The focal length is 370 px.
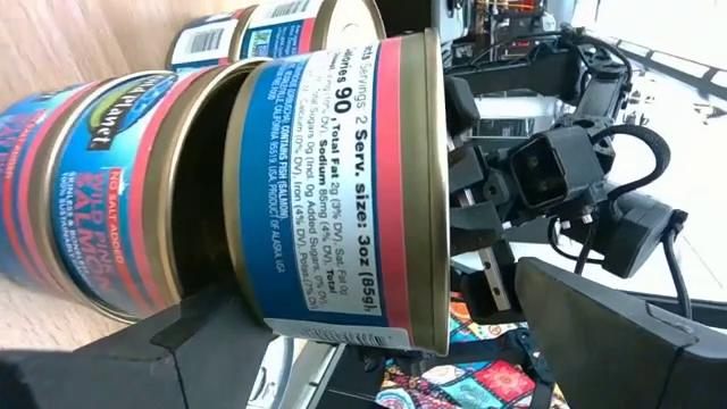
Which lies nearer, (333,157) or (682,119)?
(333,157)

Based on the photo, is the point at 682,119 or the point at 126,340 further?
the point at 682,119

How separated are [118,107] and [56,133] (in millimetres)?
19

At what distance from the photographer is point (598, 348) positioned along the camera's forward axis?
0.07 m

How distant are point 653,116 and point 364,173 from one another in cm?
440.1

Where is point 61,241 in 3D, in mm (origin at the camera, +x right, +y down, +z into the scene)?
(-76, 8, 90)

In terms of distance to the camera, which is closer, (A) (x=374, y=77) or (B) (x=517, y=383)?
(A) (x=374, y=77)

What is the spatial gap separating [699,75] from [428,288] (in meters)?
4.32

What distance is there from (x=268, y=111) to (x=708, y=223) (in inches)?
163.30

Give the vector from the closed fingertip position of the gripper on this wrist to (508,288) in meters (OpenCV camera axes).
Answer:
(0.096, 0.041, 0.165)

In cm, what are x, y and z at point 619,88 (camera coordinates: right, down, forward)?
(31.1, -14.7, 44.7)

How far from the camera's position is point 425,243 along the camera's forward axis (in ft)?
0.23

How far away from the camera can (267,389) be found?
0.703ft

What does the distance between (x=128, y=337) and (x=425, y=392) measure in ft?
8.95

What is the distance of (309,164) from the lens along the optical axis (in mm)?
73

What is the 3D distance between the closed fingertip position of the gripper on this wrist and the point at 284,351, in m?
0.15

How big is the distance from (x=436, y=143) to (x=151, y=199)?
0.206 ft

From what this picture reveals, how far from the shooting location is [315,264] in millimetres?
74

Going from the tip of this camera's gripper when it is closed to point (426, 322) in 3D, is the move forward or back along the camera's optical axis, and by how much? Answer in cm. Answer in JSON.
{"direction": "back", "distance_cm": 3.3}

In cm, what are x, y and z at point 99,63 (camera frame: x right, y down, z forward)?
(-10.4, -5.7, 14.2)

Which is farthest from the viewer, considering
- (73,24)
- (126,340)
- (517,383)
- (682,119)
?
(682,119)

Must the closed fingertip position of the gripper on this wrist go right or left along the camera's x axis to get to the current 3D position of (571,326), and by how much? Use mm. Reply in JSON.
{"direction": "right", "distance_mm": 36}

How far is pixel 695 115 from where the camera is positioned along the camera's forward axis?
3.20m

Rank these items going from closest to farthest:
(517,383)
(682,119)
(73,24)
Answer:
(73,24), (517,383), (682,119)

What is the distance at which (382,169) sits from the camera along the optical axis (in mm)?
70

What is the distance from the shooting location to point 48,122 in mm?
100

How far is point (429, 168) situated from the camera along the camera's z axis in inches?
2.70
